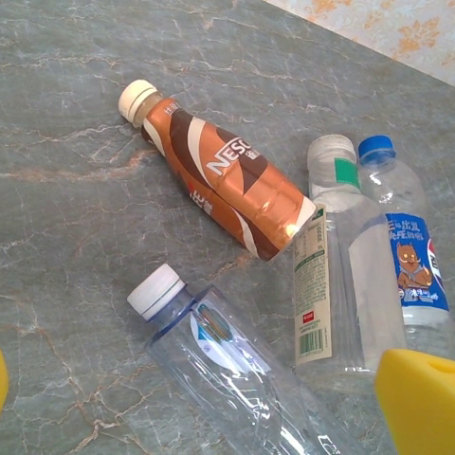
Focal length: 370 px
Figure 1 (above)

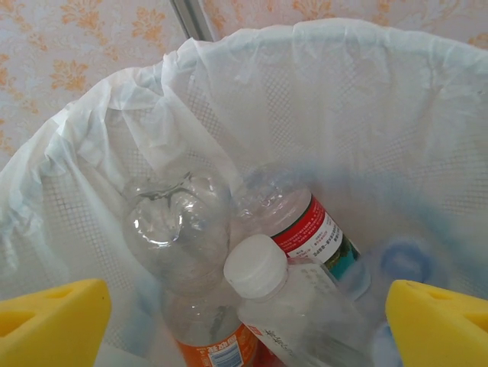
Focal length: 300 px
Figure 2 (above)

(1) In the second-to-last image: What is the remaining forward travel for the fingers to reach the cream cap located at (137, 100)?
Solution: 21.8 centimeters
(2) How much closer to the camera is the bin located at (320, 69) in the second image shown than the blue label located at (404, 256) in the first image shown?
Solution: 11.2 centimeters
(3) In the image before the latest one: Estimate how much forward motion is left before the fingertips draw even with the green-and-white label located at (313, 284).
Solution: 14.4 centimeters
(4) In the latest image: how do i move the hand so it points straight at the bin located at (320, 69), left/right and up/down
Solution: Right 4.2 centimeters; up 5.5 centimeters
